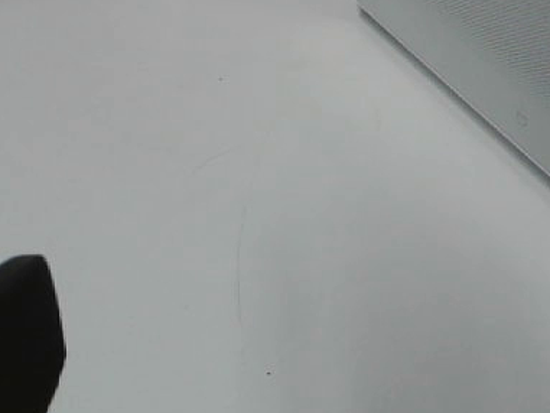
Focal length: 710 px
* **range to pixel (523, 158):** 44.4 centimetres.
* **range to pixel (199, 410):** 38.6 centimetres.
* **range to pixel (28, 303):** 11.5 centimetres.
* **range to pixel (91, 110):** 51.7 centimetres.
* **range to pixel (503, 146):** 45.0 centimetres.
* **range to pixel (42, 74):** 54.5 centimetres.
